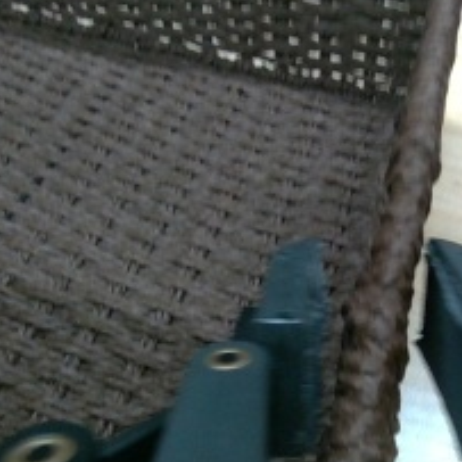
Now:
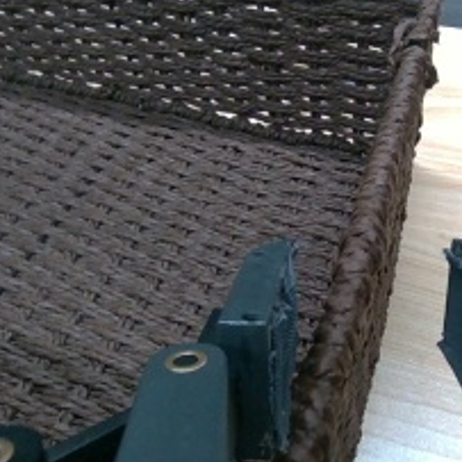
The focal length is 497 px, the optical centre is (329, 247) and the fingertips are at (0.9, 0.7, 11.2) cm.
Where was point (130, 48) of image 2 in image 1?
out of view
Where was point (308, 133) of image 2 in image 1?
[316, 76]
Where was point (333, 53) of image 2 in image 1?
out of view
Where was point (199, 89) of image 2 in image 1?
[200, 28]
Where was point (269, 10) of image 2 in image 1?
out of view
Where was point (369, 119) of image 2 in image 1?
[383, 59]
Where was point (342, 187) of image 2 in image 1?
[353, 132]
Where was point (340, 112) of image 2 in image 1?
[351, 52]
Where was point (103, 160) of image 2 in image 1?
[99, 101]
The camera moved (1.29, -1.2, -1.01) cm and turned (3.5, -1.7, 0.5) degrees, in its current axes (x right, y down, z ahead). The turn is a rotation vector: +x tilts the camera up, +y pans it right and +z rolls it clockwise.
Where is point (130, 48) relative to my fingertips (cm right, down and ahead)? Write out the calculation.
Match in image 1: out of view, so can't triangulate
Estimated depth: about 29.0 cm
Right of the camera = (x - centre x) * depth / focal length = (130 - 329) * 29.0 / 497 = -11.6 cm
Down from the camera = (y - centre y) * depth / focal length = (48 - 247) * 29.0 / 497 = -11.6 cm
From the fingertips = (right, down, depth) - fingertips = (-11.6, -11.6, 29.0) - (0.9, 0.7, 11.2) = (-12.5, -12.3, 17.8) cm
Between the fingers? no
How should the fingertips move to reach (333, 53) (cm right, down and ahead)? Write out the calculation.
Match in image 1: out of view, so can't triangulate
Estimated depth: about 25.6 cm
Right of the camera = (x - centre x) * depth / focal length = (333 - 329) * 25.6 / 497 = 0.2 cm
Down from the camera = (y - centre y) * depth / focal length = (53 - 247) * 25.6 / 497 = -10.0 cm
From the fingertips = (right, down, depth) - fingertips = (0.2, -10.0, 25.6) - (0.9, 0.7, 11.2) = (-0.7, -10.7, 14.4) cm
Between the fingers? no
